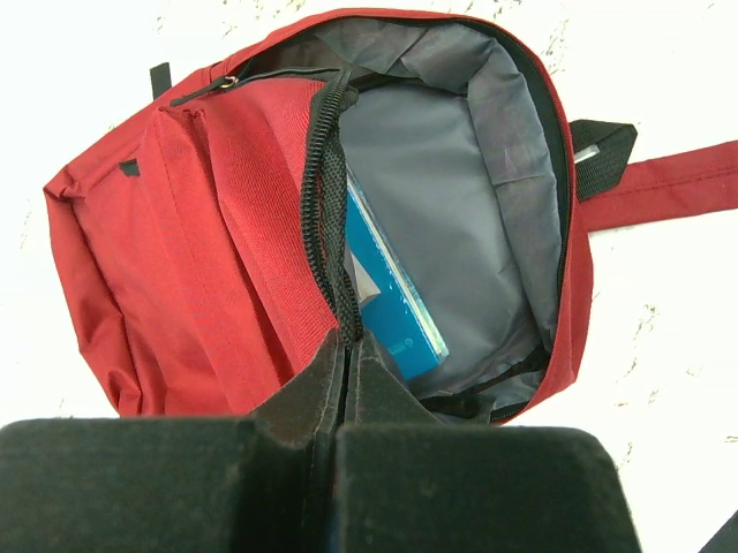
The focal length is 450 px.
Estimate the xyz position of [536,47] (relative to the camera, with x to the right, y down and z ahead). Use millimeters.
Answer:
(121, -172, 328)

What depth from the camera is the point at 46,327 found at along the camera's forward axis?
0.506 metres

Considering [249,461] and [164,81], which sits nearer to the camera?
[249,461]

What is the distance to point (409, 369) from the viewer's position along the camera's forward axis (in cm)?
32.6

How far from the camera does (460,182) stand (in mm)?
327

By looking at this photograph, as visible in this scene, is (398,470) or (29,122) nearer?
(398,470)

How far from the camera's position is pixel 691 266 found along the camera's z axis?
0.298 meters

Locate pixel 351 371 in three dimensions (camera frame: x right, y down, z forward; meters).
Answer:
(-0.005, 0.021, 0.106)

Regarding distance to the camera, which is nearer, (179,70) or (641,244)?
(641,244)

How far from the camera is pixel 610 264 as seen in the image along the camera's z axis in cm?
31.3

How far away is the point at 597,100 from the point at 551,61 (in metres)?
0.044

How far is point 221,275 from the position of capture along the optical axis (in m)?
0.261

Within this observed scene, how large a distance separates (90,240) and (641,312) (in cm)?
44.8

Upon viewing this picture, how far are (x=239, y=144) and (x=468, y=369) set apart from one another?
0.220 metres

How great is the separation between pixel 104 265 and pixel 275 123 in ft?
0.793

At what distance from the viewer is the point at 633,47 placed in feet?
1.007

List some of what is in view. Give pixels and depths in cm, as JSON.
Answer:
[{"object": "blue book", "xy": [392, 302], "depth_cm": 32.8}]

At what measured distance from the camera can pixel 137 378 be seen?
0.392 metres
